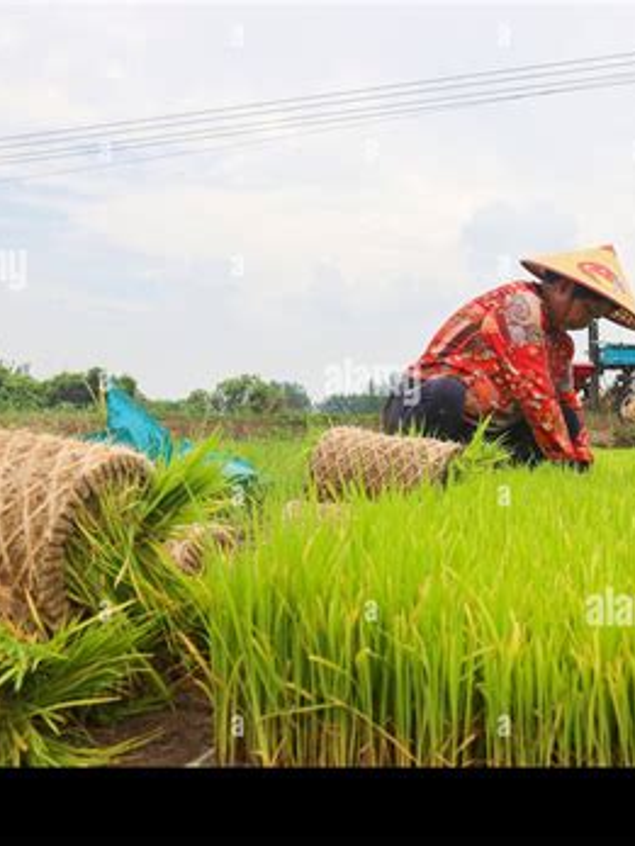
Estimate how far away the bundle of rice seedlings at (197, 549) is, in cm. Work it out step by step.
Edge pixels: (176, 566), (234, 527)
Real size ≈ 18.5 cm
Size in pixels = √((234 − 176)² + (566 − 527)²) = 70 px
Focal length ≈ 830 px
Depth = focal length × real size ÷ size in pixels = 830 × 18.5 ÷ 70 = 219.4 cm
